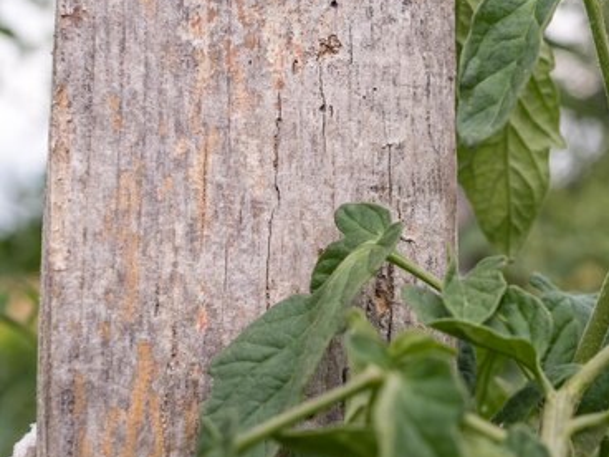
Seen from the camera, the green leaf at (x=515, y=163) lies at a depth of 29.0 inches.
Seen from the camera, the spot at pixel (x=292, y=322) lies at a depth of 23.0 inches.
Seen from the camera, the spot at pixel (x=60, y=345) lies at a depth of 23.9 inches.
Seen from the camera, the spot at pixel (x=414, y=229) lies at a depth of 25.2 inches.
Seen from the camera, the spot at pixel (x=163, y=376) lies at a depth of 23.9 inches.
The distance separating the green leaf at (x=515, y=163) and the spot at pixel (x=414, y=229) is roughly 4.2 inches.
